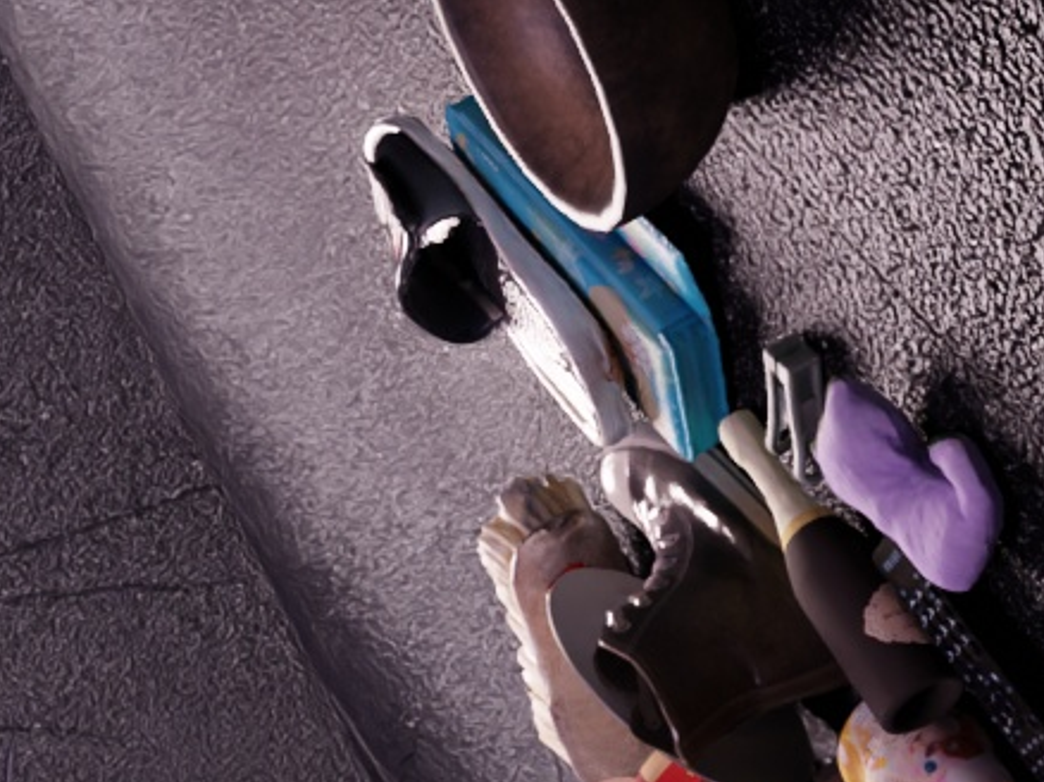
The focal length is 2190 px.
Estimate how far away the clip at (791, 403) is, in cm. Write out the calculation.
Opposite edges: (798, 333), (803, 488)
Actual span parallel to the image plane: about 7.1 cm
Apparent span = sqrt((803 - 798)^2 + (488 - 333)^2) = 155 px
Distance from the camera = focal length * actual span / apparent span = 2190 * 7.1 / 155 = 100.3 cm
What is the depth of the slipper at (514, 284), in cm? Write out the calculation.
Opposite edges: (362, 141), (620, 441)
Actual span parallel to the image plane: about 21.2 cm
Apparent span = sqrt((620 - 362)^2 + (441 - 141)^2) = 396 px
Distance from the camera = focal length * actual span / apparent span = 2190 * 21.2 / 396 = 117.2 cm
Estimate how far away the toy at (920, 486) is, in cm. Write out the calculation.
Opposite edges: (826, 392), (994, 549)
Actual span parallel to the image plane: about 9.5 cm
Apparent span = sqrt((994 - 826)^2 + (549 - 392)^2) = 230 px
Distance from the camera = focal length * actual span / apparent span = 2190 * 9.5 / 230 = 90.5 cm
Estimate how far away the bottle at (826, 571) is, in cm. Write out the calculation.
Opposite edges: (729, 415), (930, 725)
Actual span parallel to the image plane: about 17.4 cm
Apparent span = sqrt((930 - 729)^2 + (725 - 415)^2) = 369 px
Distance from the camera = focal length * actual span / apparent span = 2190 * 17.4 / 369 = 103.3 cm
